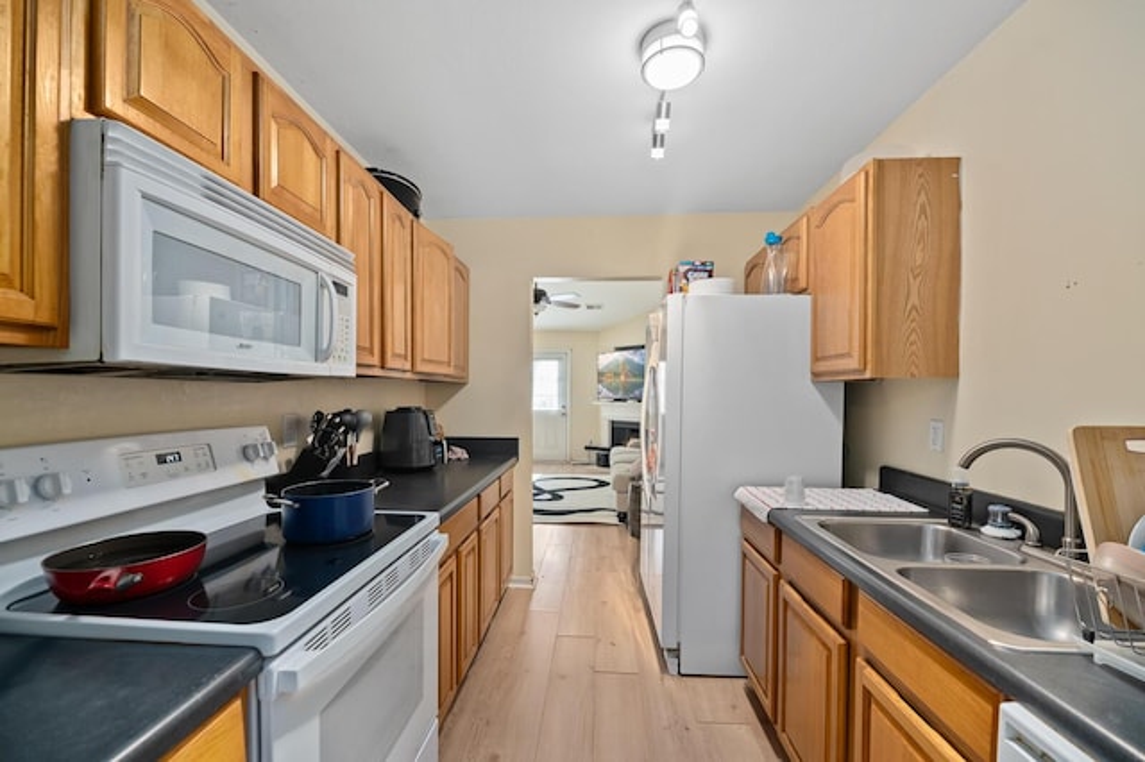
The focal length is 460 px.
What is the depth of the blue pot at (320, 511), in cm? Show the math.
Edge pixels: (266, 497), (383, 488)
Physical span ≈ 29.9 cm
Span in the image = sqrt((383 - 266)^2 + (497 - 488)^2) = 117 px
Distance from the camera = focal length * physical span / span in the image = 460 * 29.9 / 117 = 117.6 cm
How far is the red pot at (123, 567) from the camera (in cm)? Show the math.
Edge pixels: (47, 582), (206, 552)
Physical span ≈ 30.0 cm
Span in the image = sqrt((206 - 47)^2 + (582 - 552)^2) = 162 px
Distance from the camera = focal length * physical span / span in the image = 460 * 30.0 / 162 = 85.2 cm
